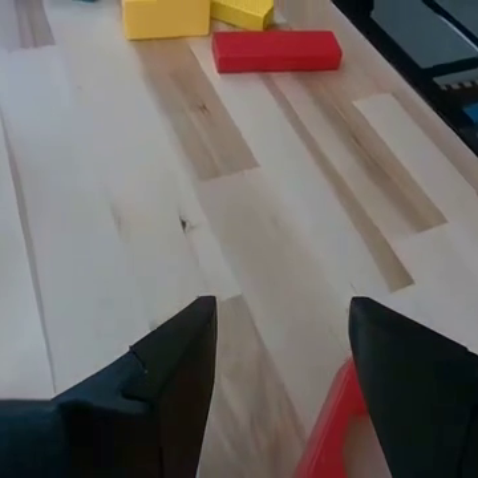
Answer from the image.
Viewing this image upside down (turned, not mirrored), which side of the yellow block @ column 166, row 25 is the red block @ column 275, row 51 on, left or right?
[A] left
[B] right
=> A
In image terms, which way, right or left, should the gripper shift to go from the yellow block @ column 166, row 25 over to the red block @ column 275, row 51?
[A] right
[B] left
=> A
